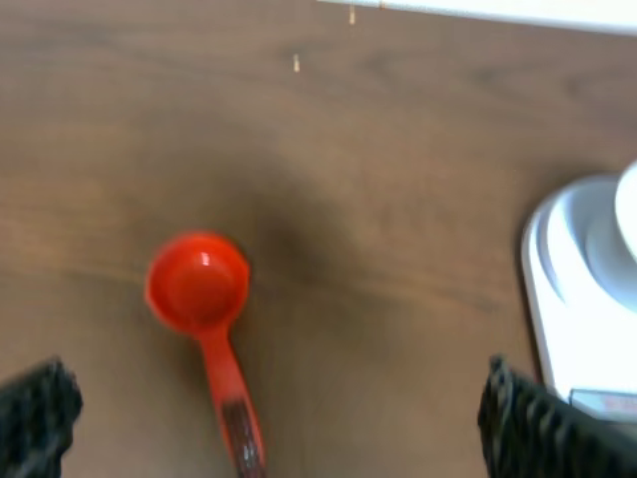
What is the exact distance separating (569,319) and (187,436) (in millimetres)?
264

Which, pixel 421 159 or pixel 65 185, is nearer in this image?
pixel 65 185

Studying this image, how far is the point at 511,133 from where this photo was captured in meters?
0.417

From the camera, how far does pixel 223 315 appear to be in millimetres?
275

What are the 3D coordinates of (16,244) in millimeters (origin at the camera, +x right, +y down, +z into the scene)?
(-222, 4, 297)

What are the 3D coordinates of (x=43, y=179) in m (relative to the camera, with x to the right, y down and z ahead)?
(-0.220, -0.047, 0.325)

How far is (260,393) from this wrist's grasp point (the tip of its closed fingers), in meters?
0.195

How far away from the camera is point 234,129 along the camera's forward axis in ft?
1.230

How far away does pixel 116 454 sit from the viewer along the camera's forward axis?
0.247 metres

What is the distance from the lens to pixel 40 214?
0.311 metres

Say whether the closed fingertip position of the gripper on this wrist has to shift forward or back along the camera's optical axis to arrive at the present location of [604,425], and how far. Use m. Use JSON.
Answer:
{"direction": "back", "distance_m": 0.022}

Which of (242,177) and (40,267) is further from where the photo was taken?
(242,177)

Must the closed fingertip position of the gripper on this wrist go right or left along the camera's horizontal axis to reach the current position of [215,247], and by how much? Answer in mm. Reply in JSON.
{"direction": "left", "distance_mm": 60}

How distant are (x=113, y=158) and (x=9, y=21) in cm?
21.2

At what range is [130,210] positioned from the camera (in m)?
0.323

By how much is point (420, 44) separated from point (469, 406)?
357 millimetres

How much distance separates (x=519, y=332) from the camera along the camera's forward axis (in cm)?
32.3

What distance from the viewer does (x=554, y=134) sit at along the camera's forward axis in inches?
16.66

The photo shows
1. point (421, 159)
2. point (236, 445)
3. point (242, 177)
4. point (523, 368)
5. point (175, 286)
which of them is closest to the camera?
point (236, 445)

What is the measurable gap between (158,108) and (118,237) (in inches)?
5.20

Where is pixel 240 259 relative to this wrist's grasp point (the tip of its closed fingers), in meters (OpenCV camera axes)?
(-0.043, -0.020, 0.188)

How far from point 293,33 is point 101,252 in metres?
0.295

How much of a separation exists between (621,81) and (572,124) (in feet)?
0.321

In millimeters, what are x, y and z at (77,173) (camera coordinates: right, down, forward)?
(-195, -53, 332)

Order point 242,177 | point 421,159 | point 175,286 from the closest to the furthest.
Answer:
1. point 175,286
2. point 242,177
3. point 421,159

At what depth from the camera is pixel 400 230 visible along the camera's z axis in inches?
13.74
